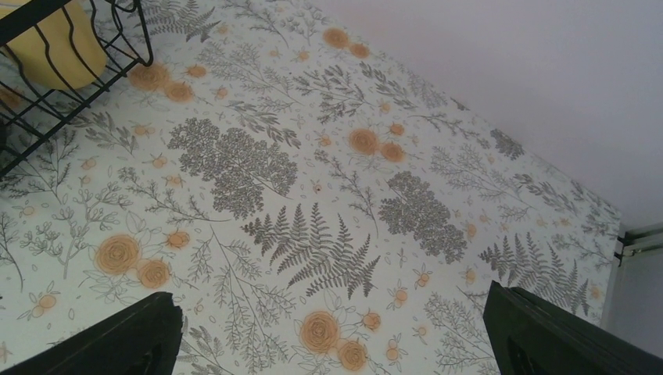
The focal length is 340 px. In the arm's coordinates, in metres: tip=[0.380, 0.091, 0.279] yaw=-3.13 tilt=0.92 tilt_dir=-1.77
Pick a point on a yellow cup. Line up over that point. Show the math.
Yellow cup: at (54, 47)
Spot straight below the gripper: (270, 339)
Error right in the picture ~ -0.224 m
Error up in the picture ~ 0.237 m
Picture right, in the arm's axes = (cos(yaw), sin(yaw)) = (cos(-3.13), sin(-3.13)) = (-1.000, -0.012)
Picture up, in the arm's axes = (-sin(yaw), cos(yaw)) = (0.012, -1.000)
Move = error right * picture right + error up * picture up = -0.224 * (-1.000, -0.012) + 0.237 * (0.012, -1.000) = (0.227, -0.234) m
Goal = tip + move = (0.380, 0.091) + (0.227, -0.234) = (0.607, -0.143) m
Distance to move = sqrt(0.227**2 + (-0.234)**2) = 0.326 m
Lined up before moving (within 0.02 m)? 0.326 >= 0.02, so no
